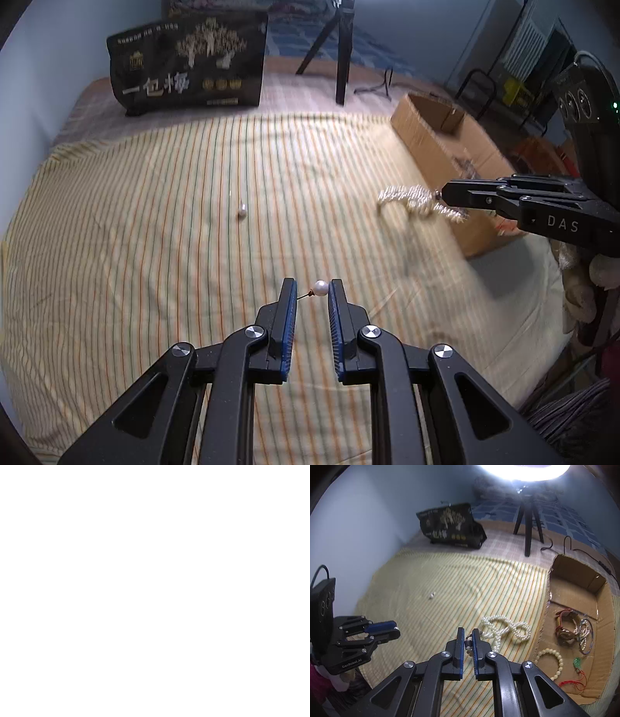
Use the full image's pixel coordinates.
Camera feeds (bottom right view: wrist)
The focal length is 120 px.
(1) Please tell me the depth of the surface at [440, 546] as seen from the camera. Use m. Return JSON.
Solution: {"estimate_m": 0.396}
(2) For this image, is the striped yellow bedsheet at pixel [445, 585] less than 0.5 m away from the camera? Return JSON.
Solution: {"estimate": true}
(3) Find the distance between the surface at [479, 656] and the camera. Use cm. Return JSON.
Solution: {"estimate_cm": 7.7}
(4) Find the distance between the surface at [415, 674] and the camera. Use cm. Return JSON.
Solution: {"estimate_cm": 6.1}
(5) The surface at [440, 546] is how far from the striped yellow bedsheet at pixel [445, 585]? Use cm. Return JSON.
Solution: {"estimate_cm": 19.5}
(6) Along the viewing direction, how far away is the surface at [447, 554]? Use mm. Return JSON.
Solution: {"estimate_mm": 352}
